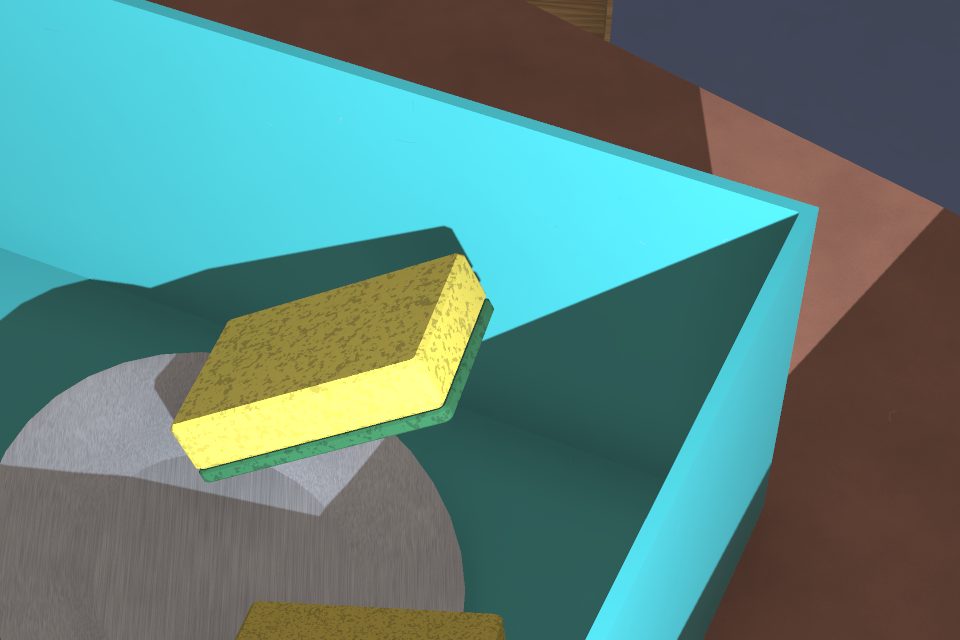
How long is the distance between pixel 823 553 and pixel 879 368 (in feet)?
0.36

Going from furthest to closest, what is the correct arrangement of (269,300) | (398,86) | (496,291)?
1. (269,300)
2. (496,291)
3. (398,86)

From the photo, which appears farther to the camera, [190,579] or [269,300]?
[269,300]

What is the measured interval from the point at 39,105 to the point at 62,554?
20.3 centimetres

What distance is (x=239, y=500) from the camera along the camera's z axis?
0.86 meters

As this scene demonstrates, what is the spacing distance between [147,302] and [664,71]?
0.971 feet

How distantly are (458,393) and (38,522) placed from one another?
168mm

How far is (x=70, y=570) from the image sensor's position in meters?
0.82

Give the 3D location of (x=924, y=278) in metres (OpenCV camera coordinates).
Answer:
(0.204, -0.019, 0.996)

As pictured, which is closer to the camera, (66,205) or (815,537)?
(815,537)

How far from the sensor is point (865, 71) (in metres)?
2.43

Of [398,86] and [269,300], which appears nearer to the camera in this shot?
[398,86]

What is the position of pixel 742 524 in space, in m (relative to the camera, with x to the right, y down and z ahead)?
(0.103, 0.080, 0.855)

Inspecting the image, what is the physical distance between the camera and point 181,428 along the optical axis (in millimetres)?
817

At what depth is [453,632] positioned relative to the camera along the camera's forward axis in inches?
30.70

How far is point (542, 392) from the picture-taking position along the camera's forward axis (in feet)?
2.95

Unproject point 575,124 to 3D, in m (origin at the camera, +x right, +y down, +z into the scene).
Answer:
(0.047, -0.096, 1.065)

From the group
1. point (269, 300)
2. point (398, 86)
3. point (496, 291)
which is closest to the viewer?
point (398, 86)

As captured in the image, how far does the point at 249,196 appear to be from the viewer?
89.5cm

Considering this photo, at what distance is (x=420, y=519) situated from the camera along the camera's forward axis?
870 millimetres

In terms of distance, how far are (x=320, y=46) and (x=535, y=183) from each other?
311 millimetres

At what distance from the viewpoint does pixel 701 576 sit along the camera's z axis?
79.3cm

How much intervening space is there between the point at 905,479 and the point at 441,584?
0.674ft
